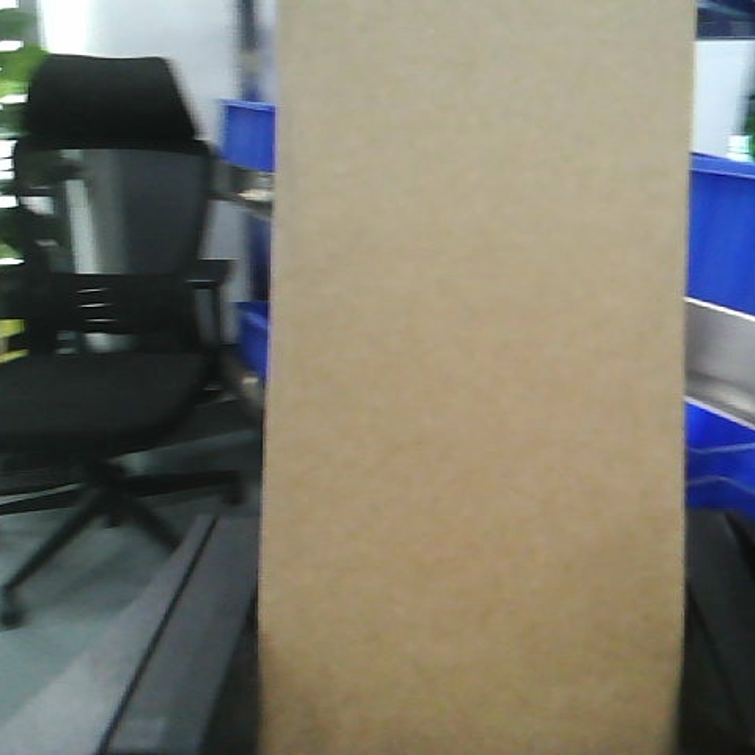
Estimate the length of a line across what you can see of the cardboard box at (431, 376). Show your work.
Physical size ≈ 4.5 cm
Edge pixels: (271, 373), (683, 381)
Apparent size = √((683 - 271)² + (381 - 373)²) = 412 px
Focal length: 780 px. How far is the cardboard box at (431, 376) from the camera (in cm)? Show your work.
Distance = focal length · physical size / apparent size = 780 · 4.5 / 412 = 8.5 cm
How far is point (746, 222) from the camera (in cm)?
82.4
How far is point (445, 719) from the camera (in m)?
0.084
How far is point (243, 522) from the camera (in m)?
0.100
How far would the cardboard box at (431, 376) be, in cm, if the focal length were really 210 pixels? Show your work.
Distance = focal length · physical size / apparent size = 210 · 4.5 / 412 = 2.3 cm
